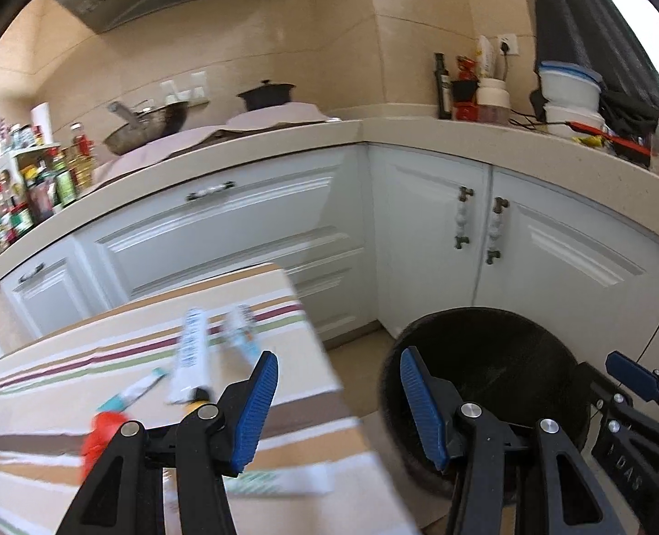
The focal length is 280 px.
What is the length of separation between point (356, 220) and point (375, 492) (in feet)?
2.411

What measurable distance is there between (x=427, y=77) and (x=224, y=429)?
1.003 metres

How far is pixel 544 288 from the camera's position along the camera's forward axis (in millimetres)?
344

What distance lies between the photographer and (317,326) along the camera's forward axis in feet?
3.083

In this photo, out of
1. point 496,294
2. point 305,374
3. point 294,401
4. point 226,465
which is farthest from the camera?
point 496,294

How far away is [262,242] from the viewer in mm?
729

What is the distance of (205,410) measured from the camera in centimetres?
7.1

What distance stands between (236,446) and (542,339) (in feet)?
1.338

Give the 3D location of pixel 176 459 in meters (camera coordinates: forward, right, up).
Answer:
(0.050, -0.039, -0.047)

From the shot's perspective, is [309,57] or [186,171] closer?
[186,171]

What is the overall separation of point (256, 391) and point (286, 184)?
0.653 metres

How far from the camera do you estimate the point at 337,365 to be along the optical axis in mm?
976

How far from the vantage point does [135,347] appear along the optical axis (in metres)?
0.279

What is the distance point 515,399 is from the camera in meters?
0.321

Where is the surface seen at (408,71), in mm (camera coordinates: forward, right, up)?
(699, 239, 625)

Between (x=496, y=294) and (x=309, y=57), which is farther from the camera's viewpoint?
(x=309, y=57)

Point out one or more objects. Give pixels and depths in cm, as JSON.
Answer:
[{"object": "black-lined trash bin", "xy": [486, 341], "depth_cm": 36.6}, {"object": "flat white packet", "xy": [289, 483], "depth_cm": 13.7}, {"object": "small packet", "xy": [243, 332], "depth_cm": 23.7}, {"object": "white tube", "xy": [188, 355], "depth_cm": 23.6}, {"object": "striped tablecloth", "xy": [106, 373], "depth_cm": 23.9}, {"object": "teal-tipped tube", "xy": [136, 389], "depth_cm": 20.9}]

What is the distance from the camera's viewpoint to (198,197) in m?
0.587
